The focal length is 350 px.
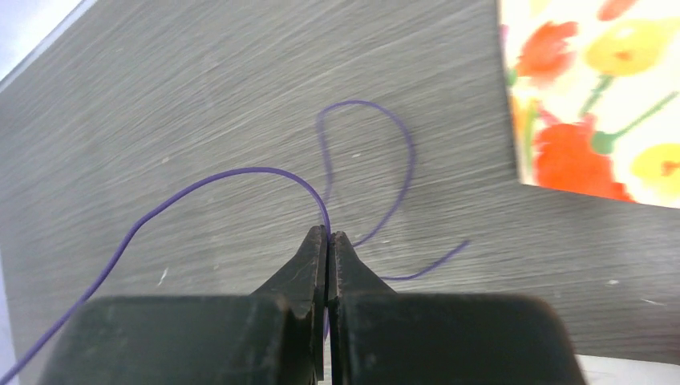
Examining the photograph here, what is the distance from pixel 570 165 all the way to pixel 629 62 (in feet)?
0.17

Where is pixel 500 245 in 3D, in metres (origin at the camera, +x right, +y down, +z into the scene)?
(0.099, 0.029, 0.207)

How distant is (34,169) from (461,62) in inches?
23.22

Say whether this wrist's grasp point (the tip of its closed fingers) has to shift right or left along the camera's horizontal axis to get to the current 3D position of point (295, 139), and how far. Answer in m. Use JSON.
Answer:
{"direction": "left", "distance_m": 0.029}

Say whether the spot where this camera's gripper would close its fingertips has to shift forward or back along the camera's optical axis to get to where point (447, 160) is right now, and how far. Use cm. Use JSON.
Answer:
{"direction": "forward", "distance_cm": 7.0}

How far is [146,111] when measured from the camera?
0.36 meters

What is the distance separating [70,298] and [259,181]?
0.37m

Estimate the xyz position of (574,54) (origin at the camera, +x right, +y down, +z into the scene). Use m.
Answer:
(0.115, -0.068, 0.165)

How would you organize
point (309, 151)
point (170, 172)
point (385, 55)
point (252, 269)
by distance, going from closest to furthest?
1. point (385, 55)
2. point (309, 151)
3. point (252, 269)
4. point (170, 172)

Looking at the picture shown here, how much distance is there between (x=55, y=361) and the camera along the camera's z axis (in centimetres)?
3.1

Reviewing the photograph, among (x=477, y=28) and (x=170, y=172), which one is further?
(x=170, y=172)

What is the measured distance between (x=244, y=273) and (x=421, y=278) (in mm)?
158

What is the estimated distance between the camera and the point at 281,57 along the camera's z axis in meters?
0.28

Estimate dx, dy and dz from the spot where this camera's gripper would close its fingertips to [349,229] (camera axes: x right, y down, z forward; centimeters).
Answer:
(1.3, 0.6, 10.6)

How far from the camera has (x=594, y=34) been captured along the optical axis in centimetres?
16.3

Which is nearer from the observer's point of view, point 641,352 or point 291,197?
point 641,352

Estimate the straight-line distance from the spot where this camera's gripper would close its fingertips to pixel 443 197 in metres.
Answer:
0.10

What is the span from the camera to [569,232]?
189mm

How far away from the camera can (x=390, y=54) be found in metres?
0.23

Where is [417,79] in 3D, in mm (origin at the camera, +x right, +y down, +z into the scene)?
(53, -76, 226)

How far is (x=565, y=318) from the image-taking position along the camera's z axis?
0.630ft

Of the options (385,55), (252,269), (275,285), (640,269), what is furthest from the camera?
(252,269)

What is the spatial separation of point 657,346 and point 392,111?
192mm

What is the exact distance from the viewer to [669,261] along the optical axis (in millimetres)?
170

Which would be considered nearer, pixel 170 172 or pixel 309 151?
pixel 309 151

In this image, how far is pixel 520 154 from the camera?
7.22 inches

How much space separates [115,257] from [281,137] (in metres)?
0.27
